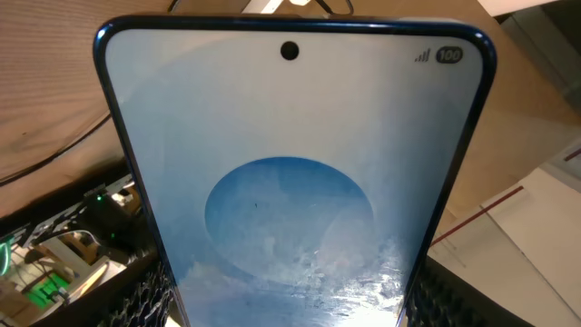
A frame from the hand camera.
ok so point [358, 119] and point [546, 203], which one is further away from the camera in this shot
Tell me briefly.
Point [546, 203], I'd say.
How far would I have to move to get from the phone near [290, 209] to point [123, 142] in a straight line? Round it. Answer in a sentence.
My estimate is 4 centimeters.
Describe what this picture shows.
A smartphone with a pale blue screen showing a darker blue oval is held up close to the camera, with a wooden surface, a cable, brown cardboard-like material and assorted clutter behind it.
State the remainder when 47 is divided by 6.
The remainder is 5.
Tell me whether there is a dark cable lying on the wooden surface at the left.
Yes, there is.
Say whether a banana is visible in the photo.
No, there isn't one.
